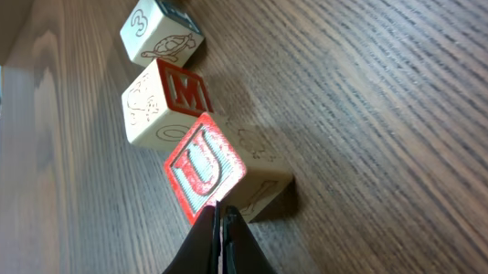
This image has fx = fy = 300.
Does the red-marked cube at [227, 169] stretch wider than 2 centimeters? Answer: Yes.
